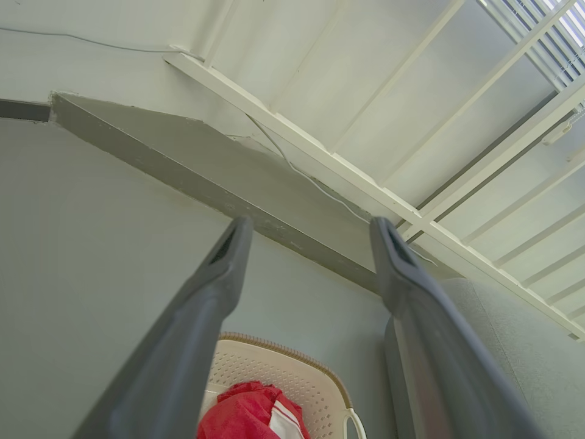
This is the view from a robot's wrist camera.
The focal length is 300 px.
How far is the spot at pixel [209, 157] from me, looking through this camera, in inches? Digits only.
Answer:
31.2
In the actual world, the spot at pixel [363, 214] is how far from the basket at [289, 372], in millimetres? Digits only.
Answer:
730
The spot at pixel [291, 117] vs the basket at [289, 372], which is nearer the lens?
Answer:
basket at [289, 372]
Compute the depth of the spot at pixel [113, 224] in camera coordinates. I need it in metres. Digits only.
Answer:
0.592
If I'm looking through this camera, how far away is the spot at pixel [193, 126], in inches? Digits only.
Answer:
33.3
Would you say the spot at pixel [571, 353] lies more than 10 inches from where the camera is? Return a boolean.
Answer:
true
